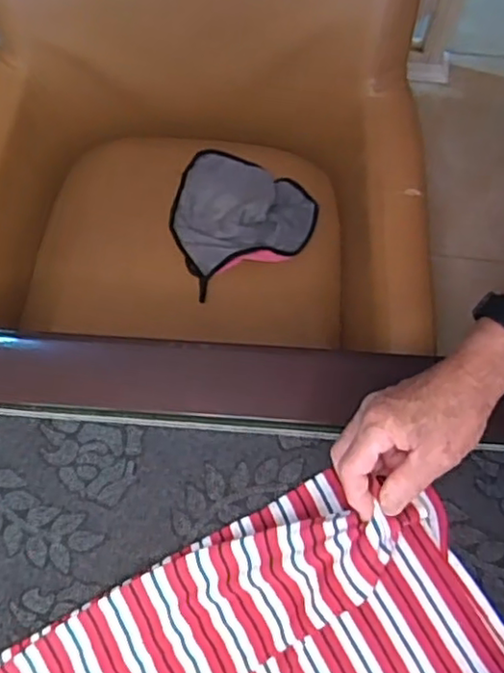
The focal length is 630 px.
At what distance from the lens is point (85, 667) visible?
1.798 ft

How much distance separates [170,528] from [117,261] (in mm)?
540

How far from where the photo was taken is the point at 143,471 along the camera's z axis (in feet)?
2.019

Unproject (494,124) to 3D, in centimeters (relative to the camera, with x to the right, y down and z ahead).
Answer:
(59.3, -51.7, 158.0)

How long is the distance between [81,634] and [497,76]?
159.9 centimetres

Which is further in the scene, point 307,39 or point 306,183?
point 306,183

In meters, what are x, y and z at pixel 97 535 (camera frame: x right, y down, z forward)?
(-0.149, 0.192, 0.597)

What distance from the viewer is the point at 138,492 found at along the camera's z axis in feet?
2.000

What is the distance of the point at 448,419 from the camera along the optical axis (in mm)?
461

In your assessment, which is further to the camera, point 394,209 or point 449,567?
point 394,209

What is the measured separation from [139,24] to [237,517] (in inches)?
26.23

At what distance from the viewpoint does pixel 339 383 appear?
0.641 metres

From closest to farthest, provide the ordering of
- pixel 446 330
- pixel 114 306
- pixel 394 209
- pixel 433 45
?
pixel 394 209
pixel 114 306
pixel 446 330
pixel 433 45

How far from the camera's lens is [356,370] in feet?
2.122

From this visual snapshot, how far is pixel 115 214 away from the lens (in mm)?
1031

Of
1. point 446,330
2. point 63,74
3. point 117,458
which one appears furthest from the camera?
point 446,330

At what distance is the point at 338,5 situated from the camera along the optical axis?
0.818 metres

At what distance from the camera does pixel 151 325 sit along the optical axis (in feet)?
3.342

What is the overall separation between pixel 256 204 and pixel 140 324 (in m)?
0.266

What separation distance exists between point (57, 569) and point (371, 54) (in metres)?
0.734

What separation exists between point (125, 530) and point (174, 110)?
673mm

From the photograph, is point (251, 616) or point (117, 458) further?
point (117, 458)

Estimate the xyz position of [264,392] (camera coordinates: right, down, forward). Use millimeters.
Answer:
(12, 57, 636)
